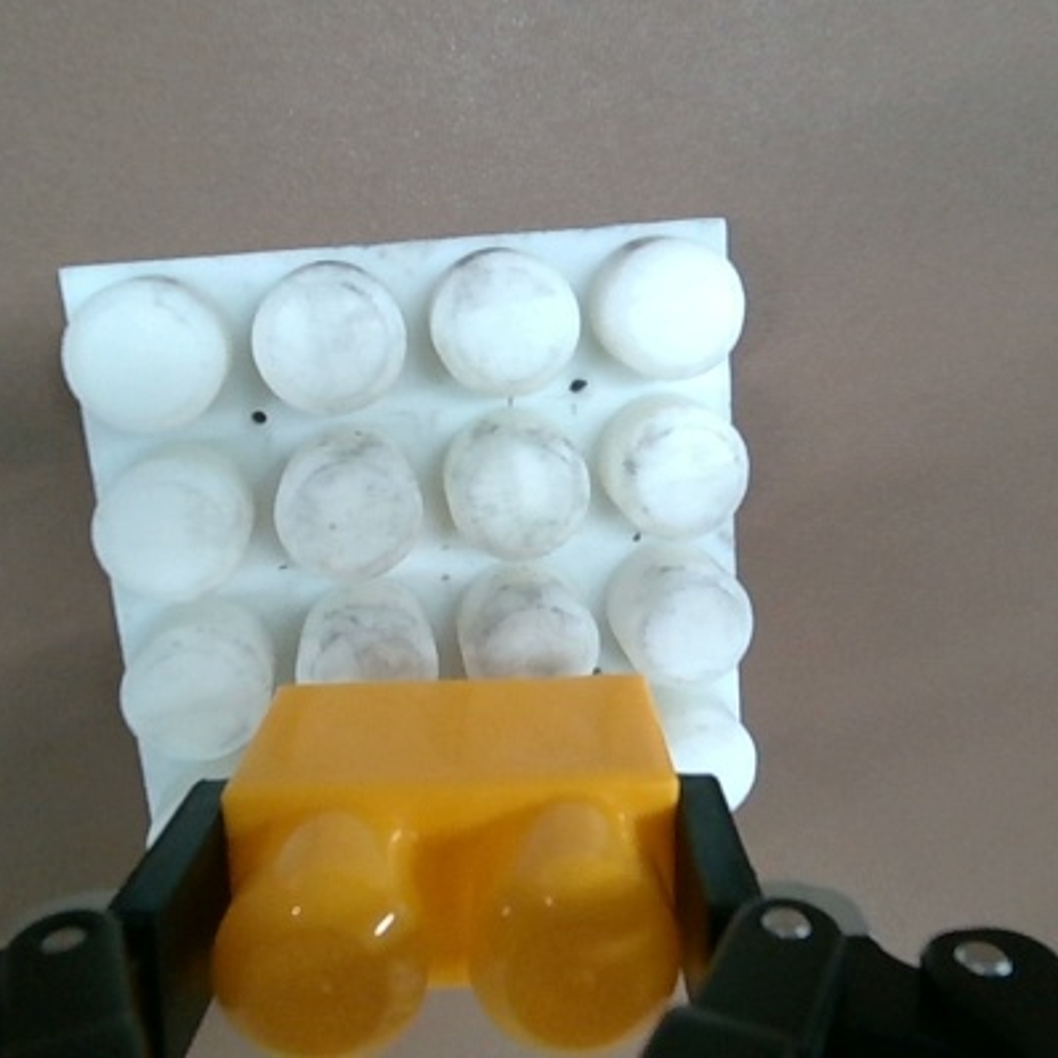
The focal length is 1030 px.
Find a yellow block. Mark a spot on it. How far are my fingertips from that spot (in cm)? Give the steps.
Where the fingertips would meet: pixel (459, 821), depth: about 16.4 cm
Yellow block: pixel (447, 833), depth: about 13.9 cm
Forward = object depth - fingertip depth = 13.9 - 16.4 = -2.5 cm
Right of the fingertips: about 0.0 cm
Down from the fingertips: about -0.8 cm
Total distance = sqrt(forward^2 + right^2 + down^2) = sqrt((-2.5)^2 + 0.0^2 + (-0.8)^2) = 2.6 cm
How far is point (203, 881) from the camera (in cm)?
13.7
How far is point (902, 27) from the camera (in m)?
0.209
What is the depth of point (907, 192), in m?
0.216
